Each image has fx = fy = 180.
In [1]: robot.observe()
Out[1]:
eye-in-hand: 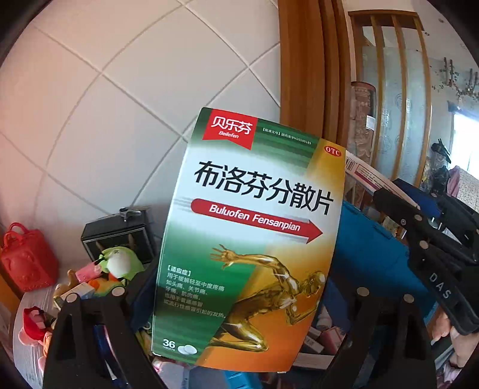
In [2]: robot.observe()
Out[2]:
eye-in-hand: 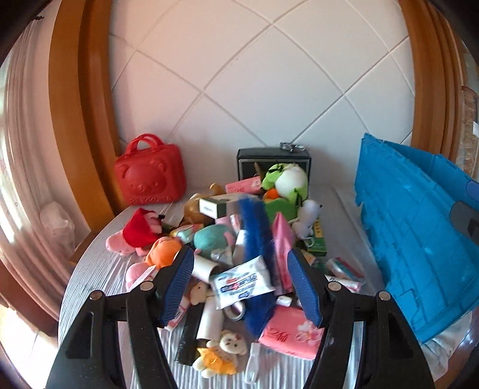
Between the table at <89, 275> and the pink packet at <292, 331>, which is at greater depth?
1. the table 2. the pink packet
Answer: 1
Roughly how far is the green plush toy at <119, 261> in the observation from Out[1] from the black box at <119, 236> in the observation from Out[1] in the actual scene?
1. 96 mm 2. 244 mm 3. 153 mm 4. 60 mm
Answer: 3
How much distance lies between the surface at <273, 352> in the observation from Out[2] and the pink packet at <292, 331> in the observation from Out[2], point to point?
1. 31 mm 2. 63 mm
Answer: 2
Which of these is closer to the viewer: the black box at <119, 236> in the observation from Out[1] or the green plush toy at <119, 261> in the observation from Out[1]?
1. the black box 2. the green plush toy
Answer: 2
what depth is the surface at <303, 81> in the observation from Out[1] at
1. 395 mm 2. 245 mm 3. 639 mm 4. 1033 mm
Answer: 3
